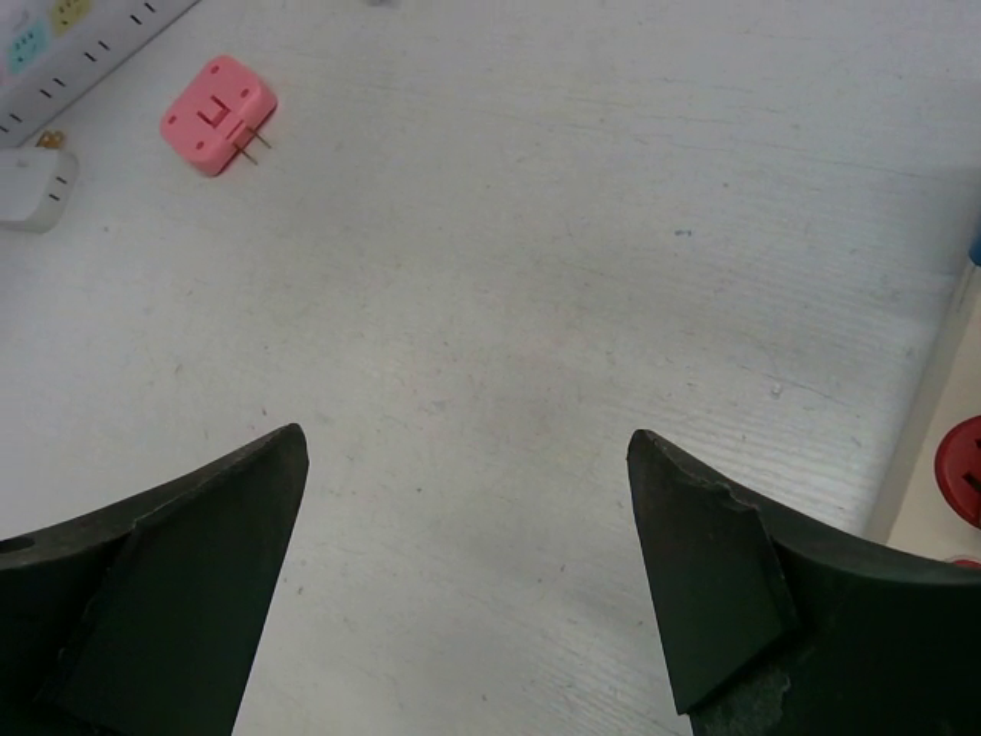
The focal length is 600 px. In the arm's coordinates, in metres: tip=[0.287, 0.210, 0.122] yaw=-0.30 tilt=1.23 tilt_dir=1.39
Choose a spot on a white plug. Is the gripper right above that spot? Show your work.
White plug: at (39, 177)
Going straight down, the gripper lands at: (561, 496)
Error right in the picture: about -0.340 m
Error up in the picture: about 0.218 m
Picture right, in the arm's axes = (cos(yaw), sin(yaw)) = (cos(-0.30), sin(-0.30)) = (0.955, -0.296)
Picture up, in the arm's axes = (-sin(yaw), cos(yaw)) = (0.296, 0.955)
Move = error right * picture right + error up * picture up = -0.340 * (0.955, -0.296) + 0.218 * (0.296, 0.955) = (-0.260, 0.309) m
Target = tip + move = (0.287, 0.210) + (-0.260, 0.309) = (0.027, 0.519) m
Length of the move = sqrt((-0.260)^2 + 0.309^2) = 0.404 m
Lined up (within 0.02 m)? 0.404 >= 0.02, so no
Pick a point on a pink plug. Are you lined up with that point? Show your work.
Pink plug: at (223, 108)
Going straight down, the gripper lands at: (561, 496)
Error right in the picture: about -0.189 m
Error up in the picture: about 0.229 m
Picture right, in the arm's axes = (cos(yaw), sin(yaw)) = (cos(-0.30), sin(-0.30)) = (0.955, -0.296)
Picture up, in the arm's axes = (-sin(yaw), cos(yaw)) = (0.296, 0.955)
Move = error right * picture right + error up * picture up = -0.189 * (0.955, -0.296) + 0.229 * (0.296, 0.955) = (-0.113, 0.275) m
Target = tip + move = (0.287, 0.210) + (-0.113, 0.275) = (0.174, 0.485) m
Length of the move = sqrt((-0.113)^2 + 0.275^2) = 0.297 m
Lined up (within 0.02 m)? 0.297 >= 0.02, so no
